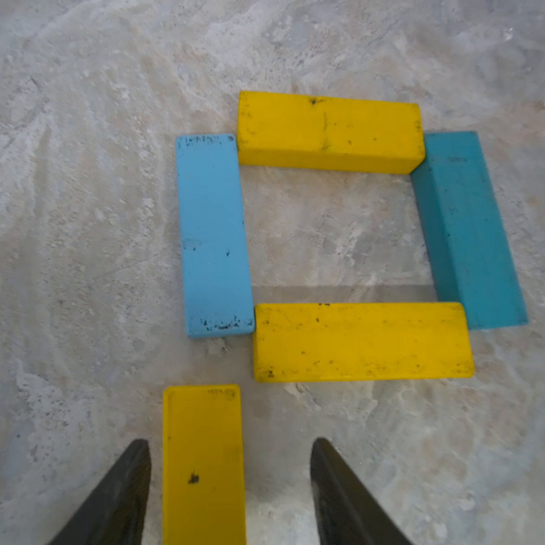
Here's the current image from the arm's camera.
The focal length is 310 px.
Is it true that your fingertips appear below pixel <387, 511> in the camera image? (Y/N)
N.
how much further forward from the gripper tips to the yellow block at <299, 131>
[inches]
Around 3.8 inches to go.
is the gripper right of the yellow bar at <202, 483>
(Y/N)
Y
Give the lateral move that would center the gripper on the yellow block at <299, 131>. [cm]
Probably 3.2 centimeters right.
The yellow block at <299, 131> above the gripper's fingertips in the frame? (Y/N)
Y.
